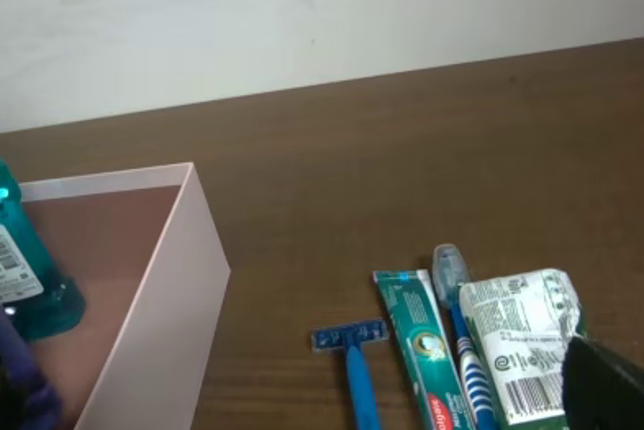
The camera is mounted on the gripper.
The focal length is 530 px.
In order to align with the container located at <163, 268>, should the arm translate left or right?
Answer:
I'm going with left.
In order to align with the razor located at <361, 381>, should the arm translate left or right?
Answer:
I'm going with right.
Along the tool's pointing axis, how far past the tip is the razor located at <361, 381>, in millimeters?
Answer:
127 mm forward.
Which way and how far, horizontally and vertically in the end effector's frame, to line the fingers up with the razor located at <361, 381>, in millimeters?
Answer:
Move the gripper 47 mm right and 128 mm down.
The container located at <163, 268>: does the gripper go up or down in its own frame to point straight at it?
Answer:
Shift down.
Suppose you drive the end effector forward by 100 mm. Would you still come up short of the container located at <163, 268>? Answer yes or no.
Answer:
yes
